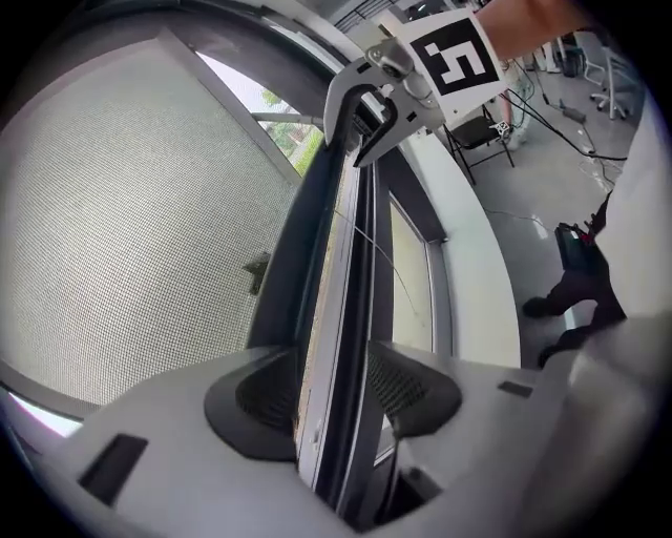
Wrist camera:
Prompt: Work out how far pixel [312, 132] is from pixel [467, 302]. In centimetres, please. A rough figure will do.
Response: approximately 92 cm

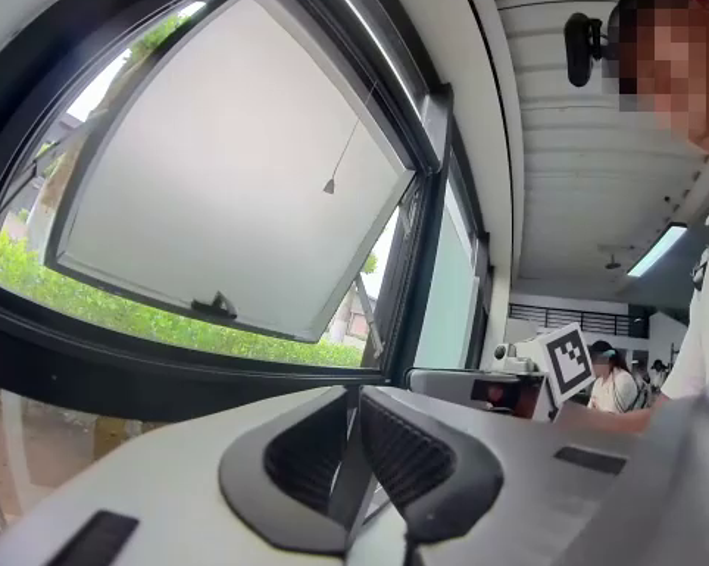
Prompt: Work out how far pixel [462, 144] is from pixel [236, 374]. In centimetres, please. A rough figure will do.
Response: approximately 185 cm

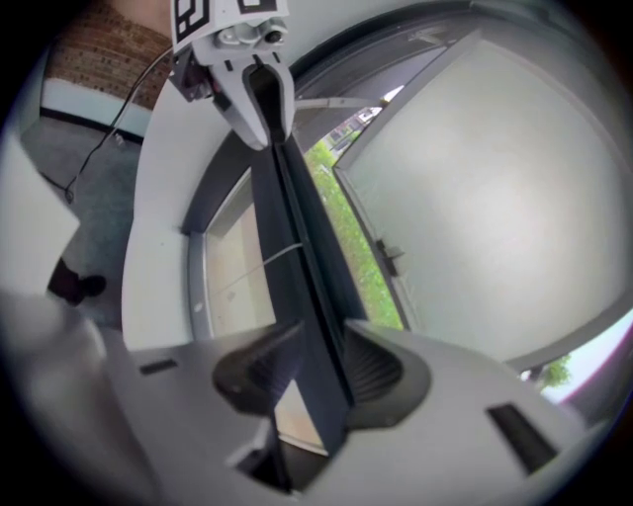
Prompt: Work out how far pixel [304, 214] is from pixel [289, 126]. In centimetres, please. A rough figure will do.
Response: approximately 11 cm

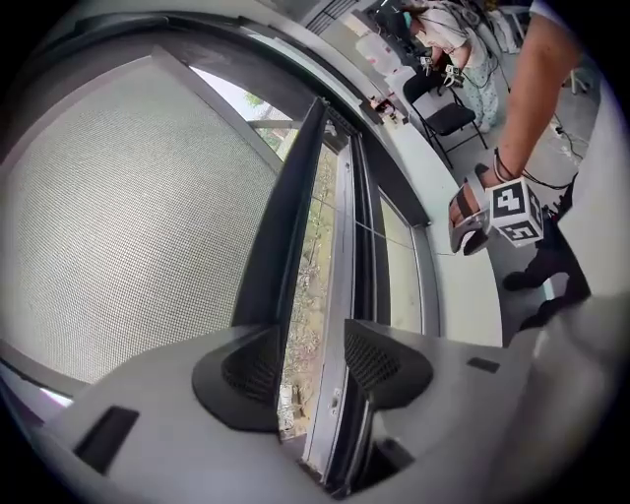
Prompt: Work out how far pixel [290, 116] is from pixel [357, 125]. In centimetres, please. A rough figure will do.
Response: approximately 22 cm

